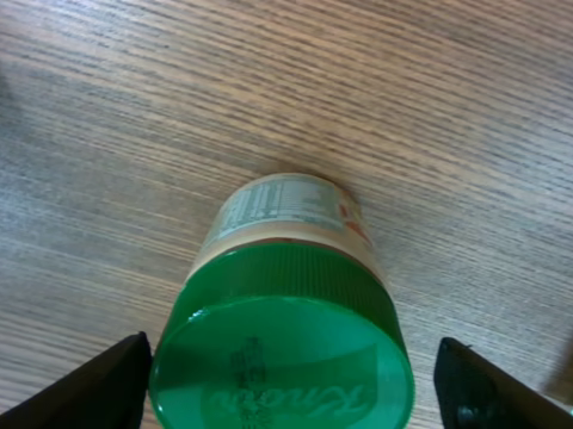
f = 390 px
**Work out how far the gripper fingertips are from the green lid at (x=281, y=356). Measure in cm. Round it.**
1 cm.

